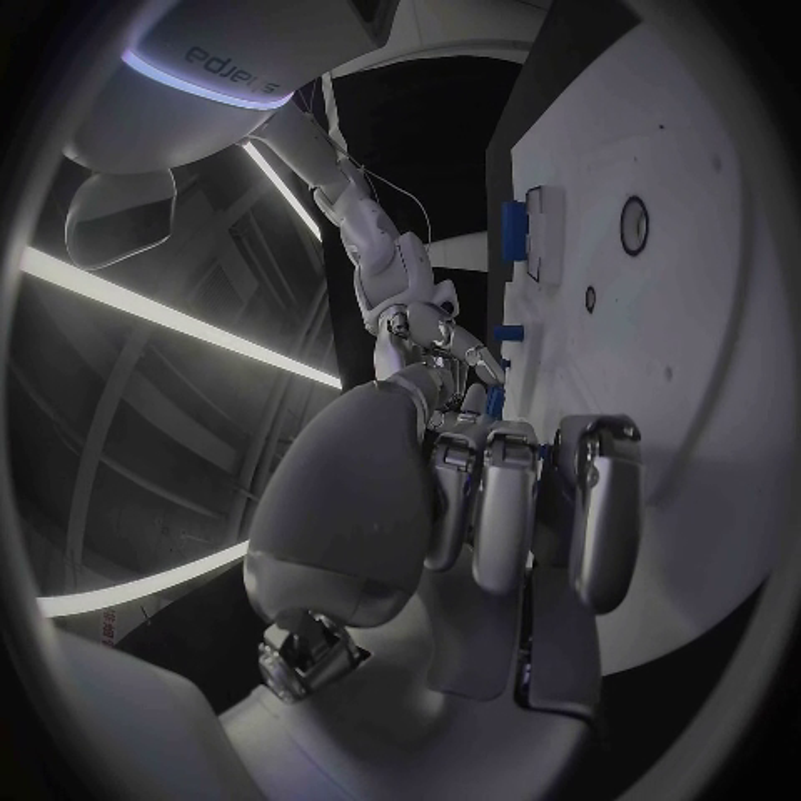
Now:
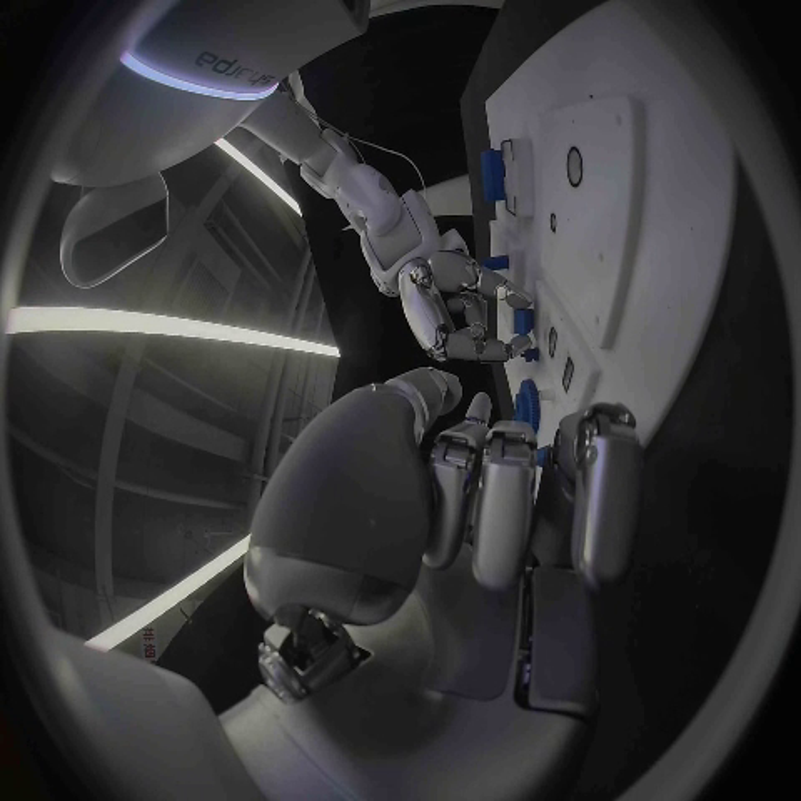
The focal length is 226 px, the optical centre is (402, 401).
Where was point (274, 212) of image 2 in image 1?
[297, 234]
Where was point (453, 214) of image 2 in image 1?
[462, 268]
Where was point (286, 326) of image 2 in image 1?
[294, 348]
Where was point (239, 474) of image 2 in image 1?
[226, 485]
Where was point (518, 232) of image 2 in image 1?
[537, 301]
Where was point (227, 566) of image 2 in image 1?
[201, 574]
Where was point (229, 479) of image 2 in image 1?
[215, 487]
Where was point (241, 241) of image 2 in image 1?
[262, 255]
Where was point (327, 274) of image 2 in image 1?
[339, 307]
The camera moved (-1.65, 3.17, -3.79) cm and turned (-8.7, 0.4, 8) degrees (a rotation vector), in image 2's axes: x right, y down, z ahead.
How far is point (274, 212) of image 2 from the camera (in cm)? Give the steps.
Same point in image 1: (297, 234)
Lens distortion: too large to triangulate
Estimated depth ≈ 256.7 cm
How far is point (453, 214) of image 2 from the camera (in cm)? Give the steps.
Same point in image 1: (462, 268)
Lens distortion: too large to triangulate
Estimated depth ≈ 91.8 cm
